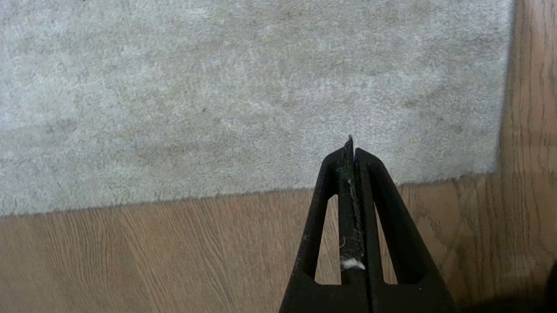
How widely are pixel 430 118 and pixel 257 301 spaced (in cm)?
34.9

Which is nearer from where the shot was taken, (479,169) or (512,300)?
(479,169)

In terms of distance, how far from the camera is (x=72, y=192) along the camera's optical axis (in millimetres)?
533

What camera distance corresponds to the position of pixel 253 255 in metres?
0.541

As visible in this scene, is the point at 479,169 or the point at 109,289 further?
the point at 109,289

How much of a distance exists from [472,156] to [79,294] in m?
0.589

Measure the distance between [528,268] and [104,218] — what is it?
577mm

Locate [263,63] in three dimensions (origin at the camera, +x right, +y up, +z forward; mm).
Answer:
(-15, 99, 442)

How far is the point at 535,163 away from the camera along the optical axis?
1.481ft

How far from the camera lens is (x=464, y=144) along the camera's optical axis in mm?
439

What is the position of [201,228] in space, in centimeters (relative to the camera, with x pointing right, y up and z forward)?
(-10.1, -9.7, 53.3)

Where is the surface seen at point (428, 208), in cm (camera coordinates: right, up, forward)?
(19.1, -6.7, 49.0)

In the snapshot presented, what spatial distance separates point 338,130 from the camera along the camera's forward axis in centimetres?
45.6

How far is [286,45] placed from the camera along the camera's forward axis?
433mm

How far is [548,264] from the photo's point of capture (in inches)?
19.47

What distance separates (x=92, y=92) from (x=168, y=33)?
116 millimetres

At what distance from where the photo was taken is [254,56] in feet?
1.445

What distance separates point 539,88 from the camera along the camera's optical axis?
0.422m

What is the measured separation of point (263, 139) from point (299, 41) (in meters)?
0.117

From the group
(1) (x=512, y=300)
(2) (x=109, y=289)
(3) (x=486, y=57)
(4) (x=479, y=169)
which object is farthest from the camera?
(2) (x=109, y=289)

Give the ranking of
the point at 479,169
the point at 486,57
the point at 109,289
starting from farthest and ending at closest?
the point at 109,289
the point at 479,169
the point at 486,57

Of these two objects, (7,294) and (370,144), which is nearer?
(370,144)

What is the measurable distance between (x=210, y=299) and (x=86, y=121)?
291 mm
